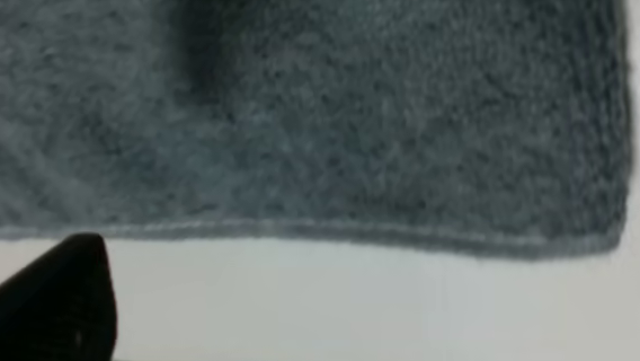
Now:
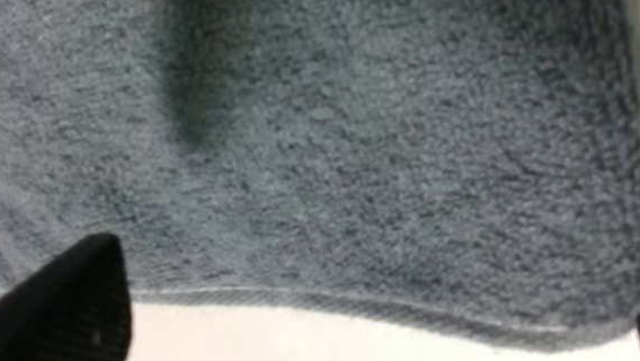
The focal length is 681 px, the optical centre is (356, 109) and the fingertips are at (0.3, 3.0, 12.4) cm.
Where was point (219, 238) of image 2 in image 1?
[203, 172]
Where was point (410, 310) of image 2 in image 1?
[396, 234]
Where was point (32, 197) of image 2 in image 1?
[17, 130]
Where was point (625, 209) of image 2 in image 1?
[601, 129]
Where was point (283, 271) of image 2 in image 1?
[267, 203]
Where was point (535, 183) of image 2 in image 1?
[515, 106]
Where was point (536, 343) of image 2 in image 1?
[519, 253]
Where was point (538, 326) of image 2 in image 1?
[519, 238]
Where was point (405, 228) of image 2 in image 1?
[388, 156]
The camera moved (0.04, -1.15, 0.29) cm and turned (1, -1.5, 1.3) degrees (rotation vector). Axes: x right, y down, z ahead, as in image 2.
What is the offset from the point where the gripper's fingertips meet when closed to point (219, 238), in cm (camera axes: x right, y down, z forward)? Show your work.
Same point in image 1: (203, 172)
Lens distortion: small
Without the rotation = (203, 172) rotated by (-1, 1.5, -1.3) degrees = (223, 187)
Disparity in y = 187 - 238 = -51 px
Pixels from centre = 187 - 109 = 78 px
Depth = (focal length * move down - pixels from centre * move ahead) / disparity = (681 * (-1.15) - 78 * 0.29) / (-51) = (-783.15 - 22.62) / (-51) = -805.77 / (-51) = 15.8 cm
Right of the camera = (x - centre x) * depth / focal length = (219 - 356) * 15.8 / 681 = -3.2 cm
Down from the camera = (y - centre y) * depth / focal length = (238 - 109) * 15.8 / 681 = 3.0 cm
From the fingertips = (right, down, depth) - fingertips = (-3.2, 3.0, 15.8) - (0.3, 3.0, 12.4) = (-3.5, 0.0, 3.4) cm
Would the fingertips close on that exact spot? no
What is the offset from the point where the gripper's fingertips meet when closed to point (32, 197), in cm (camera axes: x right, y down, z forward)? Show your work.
Same point in image 1: (17, 130)
Lens distortion: small
Without the rotation = (17, 130) rotated by (-1, 1.5, -1.3) degrees = (39, 149)
Disparity in y = 149 - 197 = -48 px
Pixels from centre = 149 - 109 = 40 px
Depth = (focal length * move down - pixels from centre * move ahead) / disparity = (681 * (-1.15) - 40 * 0.29) / (-48) = (-783.15 - 11.6) / (-48) = -794.75 / (-48) = 16.6 cm
Right of the camera = (x - centre x) * depth / focal length = (32 - 356) * 16.6 / 681 = -7.9 cm
Down from the camera = (y - centre y) * depth / focal length = (197 - 109) * 16.6 / 681 = 2.1 cm
From the fingertips = (right, down, depth) - fingertips = (-7.9, 2.1, 16.6) - (0.3, 3.0, 12.4) = (-8.2, -0.9, 4.2) cm
Would the fingertips close on that exact spot? no
